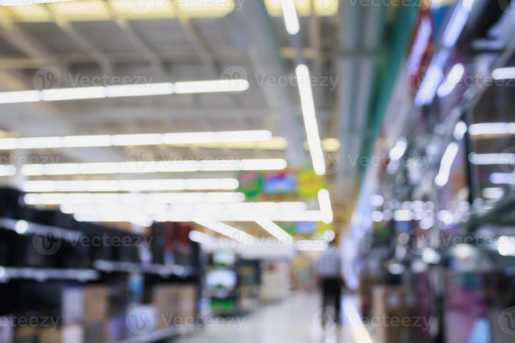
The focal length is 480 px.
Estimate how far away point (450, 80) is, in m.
3.37
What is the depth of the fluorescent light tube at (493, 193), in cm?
241.0
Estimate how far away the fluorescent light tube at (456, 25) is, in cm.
309.2
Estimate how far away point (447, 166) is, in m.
3.52
